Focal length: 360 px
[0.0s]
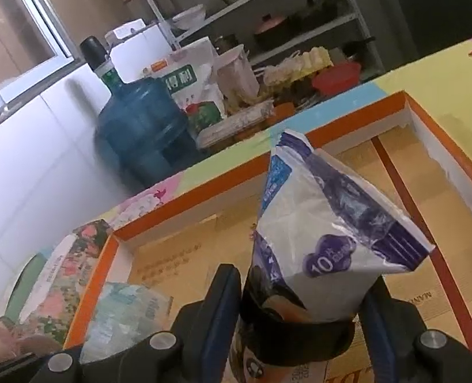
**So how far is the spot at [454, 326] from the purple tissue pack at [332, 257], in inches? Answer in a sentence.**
In the real scene, the spot at [454, 326] and the purple tissue pack at [332, 257] are separated by 3.3 inches, point to point.

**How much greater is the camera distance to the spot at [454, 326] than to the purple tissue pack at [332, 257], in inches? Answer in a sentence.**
The depth of the spot at [454, 326] exceeds that of the purple tissue pack at [332, 257] by 1.2 inches.

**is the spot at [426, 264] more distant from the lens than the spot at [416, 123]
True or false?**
false

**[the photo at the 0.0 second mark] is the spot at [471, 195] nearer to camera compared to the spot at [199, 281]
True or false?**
true

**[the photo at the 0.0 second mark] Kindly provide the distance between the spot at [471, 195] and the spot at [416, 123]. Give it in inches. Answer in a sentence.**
distance from the spot at [471, 195] to the spot at [416, 123] is roughly 3.5 inches

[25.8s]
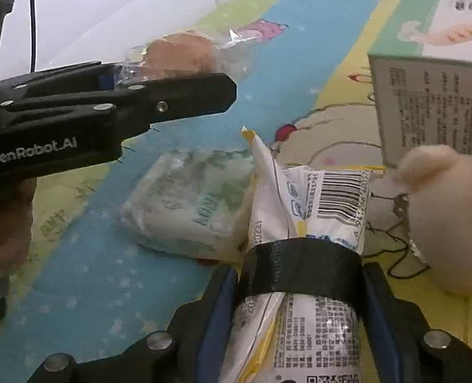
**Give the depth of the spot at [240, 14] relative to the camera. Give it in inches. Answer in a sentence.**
The estimated depth of the spot at [240, 14] from the camera is 15.3 inches.

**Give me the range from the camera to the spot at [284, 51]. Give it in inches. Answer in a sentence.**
The spot at [284, 51] has a depth from the camera of 11.2 inches.

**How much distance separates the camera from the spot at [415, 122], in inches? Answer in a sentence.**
The estimated depth of the spot at [415, 122] from the camera is 5.3 inches.

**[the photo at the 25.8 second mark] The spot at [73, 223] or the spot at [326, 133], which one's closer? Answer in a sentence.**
Looking at the spot at [326, 133] and the spot at [73, 223], what sits nearer the lens is the spot at [326, 133].

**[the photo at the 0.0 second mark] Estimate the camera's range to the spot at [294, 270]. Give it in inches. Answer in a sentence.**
The spot at [294, 270] has a depth from the camera of 3.8 inches.

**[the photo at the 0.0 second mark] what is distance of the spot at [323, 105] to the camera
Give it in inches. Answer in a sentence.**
The spot at [323, 105] appears at a camera distance of 15.2 inches.

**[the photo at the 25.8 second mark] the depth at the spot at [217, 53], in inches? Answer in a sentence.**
From where the picture was taken, the spot at [217, 53] is about 6.6 inches away.

